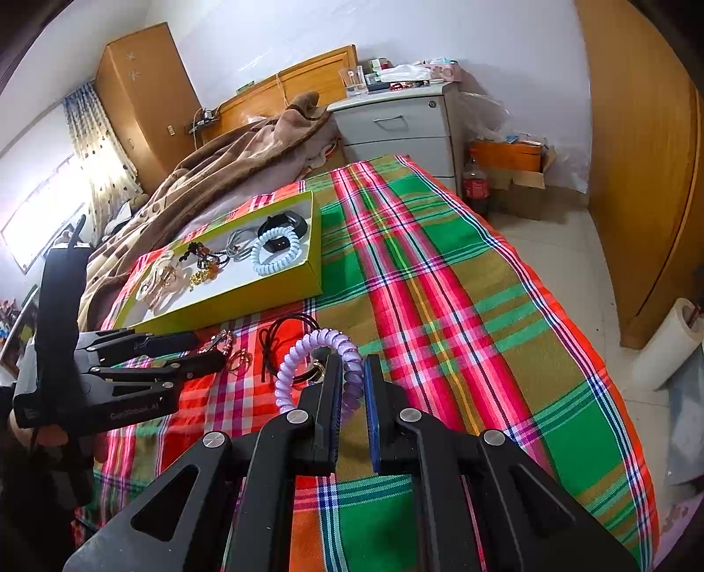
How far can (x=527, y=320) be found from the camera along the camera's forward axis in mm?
147

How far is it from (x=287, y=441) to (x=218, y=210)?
0.690 m

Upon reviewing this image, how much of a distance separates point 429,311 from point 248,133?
4.105 feet

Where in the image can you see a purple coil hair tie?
(304,352)

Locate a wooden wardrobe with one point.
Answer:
[638,154]

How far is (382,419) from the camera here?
7.5cm

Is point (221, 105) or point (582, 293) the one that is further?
point (221, 105)

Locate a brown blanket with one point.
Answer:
[211,176]

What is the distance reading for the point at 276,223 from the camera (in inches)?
12.67

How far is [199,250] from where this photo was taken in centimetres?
30.0

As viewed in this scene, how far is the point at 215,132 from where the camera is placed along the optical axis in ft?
5.176

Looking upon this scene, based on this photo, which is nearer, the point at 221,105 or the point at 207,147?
the point at 207,147

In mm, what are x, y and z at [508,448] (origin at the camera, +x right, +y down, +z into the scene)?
(43, 42, 56)

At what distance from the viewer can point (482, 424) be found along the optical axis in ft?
0.381

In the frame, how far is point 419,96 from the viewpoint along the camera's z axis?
2.055ft

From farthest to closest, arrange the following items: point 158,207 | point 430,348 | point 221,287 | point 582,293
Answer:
point 158,207 → point 582,293 → point 221,287 → point 430,348

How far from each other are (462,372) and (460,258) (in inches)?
3.83

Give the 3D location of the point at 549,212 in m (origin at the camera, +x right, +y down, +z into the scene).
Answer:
(0.889, -0.369, 0.924)

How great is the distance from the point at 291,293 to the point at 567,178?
134.4 cm

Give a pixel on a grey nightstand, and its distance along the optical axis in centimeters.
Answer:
[396,128], 74.3 centimeters

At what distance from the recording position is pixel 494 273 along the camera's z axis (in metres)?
0.179
